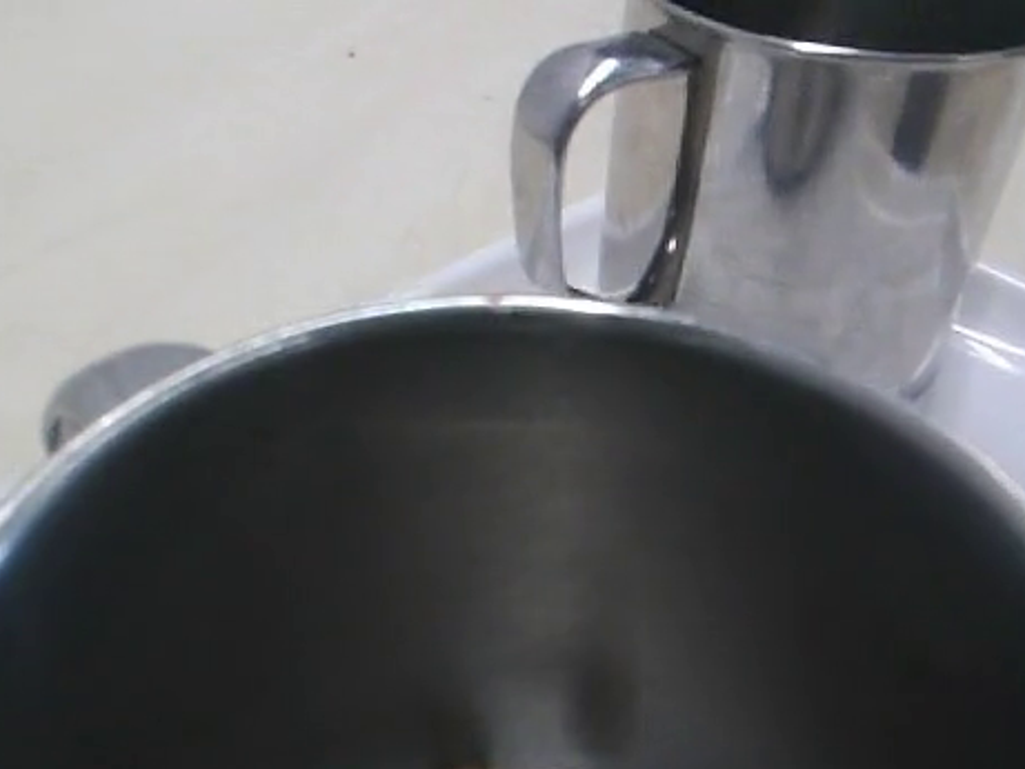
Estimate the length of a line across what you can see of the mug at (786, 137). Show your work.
Actual span: about 8.8 cm
Opposite edges: (541, 64), (997, 200)
Apparent span = sqrt((997 - 541)^2 + (200 - 64)^2) = 476 px
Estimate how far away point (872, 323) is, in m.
0.208
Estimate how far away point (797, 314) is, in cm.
20.5
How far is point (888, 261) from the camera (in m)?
0.199
